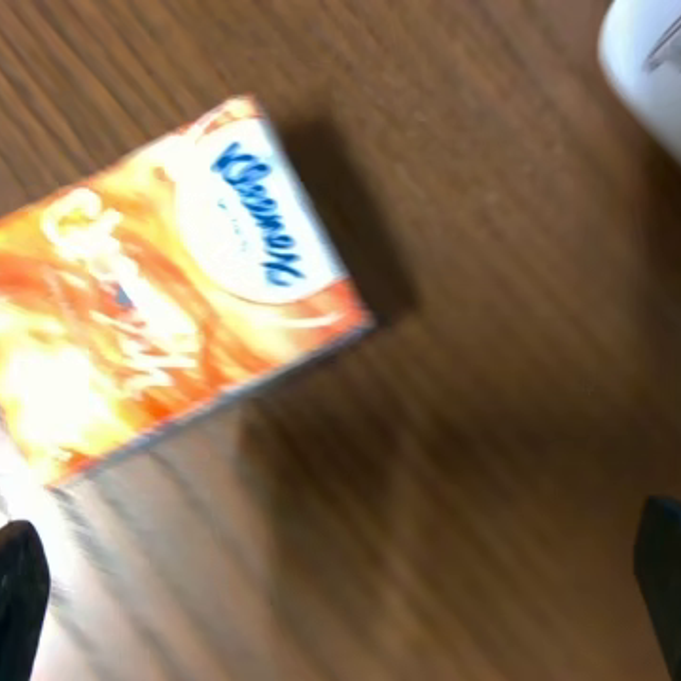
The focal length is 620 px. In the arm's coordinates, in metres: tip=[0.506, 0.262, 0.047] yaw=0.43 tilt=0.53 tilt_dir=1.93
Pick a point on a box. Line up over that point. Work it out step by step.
Box: pixel (152, 290)
Where the gripper would land: (317, 508)
Error right in the image ≈ -0.031 m
Error up in the image ≈ 0.045 m
Image right, in the arm's axes = (cos(yaw), sin(yaw)) = (cos(0.43), sin(0.43)) = (0.909, 0.417)
Image up, in the arm's axes = (-sin(yaw), cos(yaw)) = (-0.417, 0.909)
Move = error right × image right + error up × image up = -0.031 × (0.909, 0.417) + 0.045 × (-0.417, 0.909) = (-0.047, 0.028) m
Target = tip + move = (0.506, 0.262) + (-0.047, 0.028) = (0.459, 0.290) m
Length of the move = √((-0.047)² + 0.028²) = 0.055 m
Lined up to begin with (within 0.02 m)? 0.055 ≥ 0.02, so no
